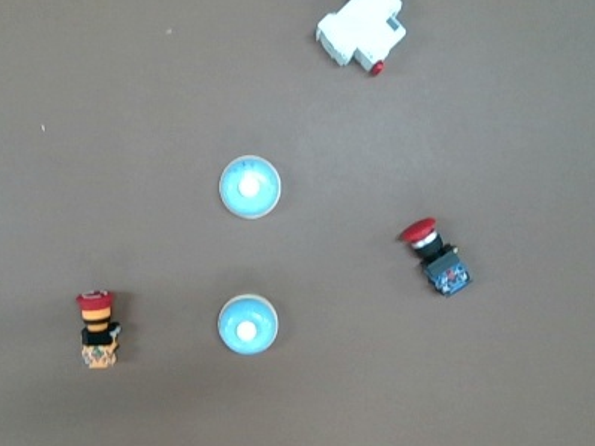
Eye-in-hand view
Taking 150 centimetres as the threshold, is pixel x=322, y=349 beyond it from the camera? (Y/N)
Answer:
N.
